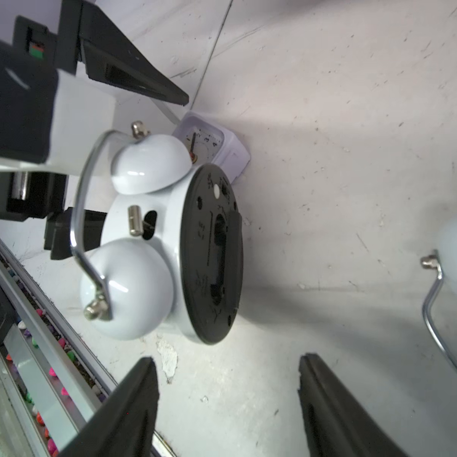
Can you confirm the jaws are lined up with the twin-bell clock at (181, 245) to within 5.1cm? Yes or no? yes
How far past the fingertips, in the pointing direction, is the twin-bell clock at (181, 245) (centimeters)? 2.3cm
